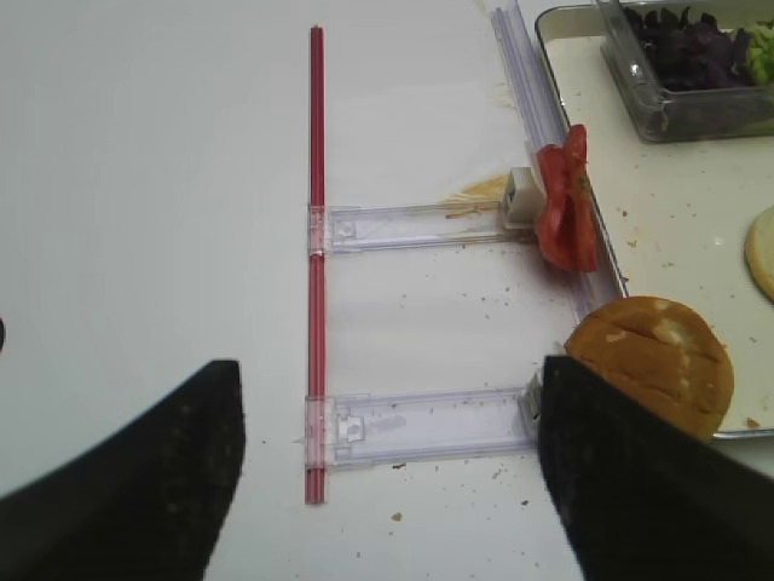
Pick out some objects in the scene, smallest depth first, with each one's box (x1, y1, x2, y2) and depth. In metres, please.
1. brown burger bun: [566, 297, 734, 441]; 0.287 m
2. red rod: [305, 27, 327, 505]; 0.314 m
3. clear plastic rail: [306, 389, 536, 468]; 0.331 m
4. red tomato slice: [536, 126, 597, 271]; 0.352 m
5. white tray: [536, 6, 774, 431]; 0.406 m
6. clear plastic rail: [310, 201, 533, 254]; 0.408 m
7. clear plastic container: [596, 0, 774, 142]; 0.428 m
8. purple lettuce: [625, 8, 753, 92]; 0.457 m
9. clear plastic rail: [491, 0, 626, 320]; 0.460 m

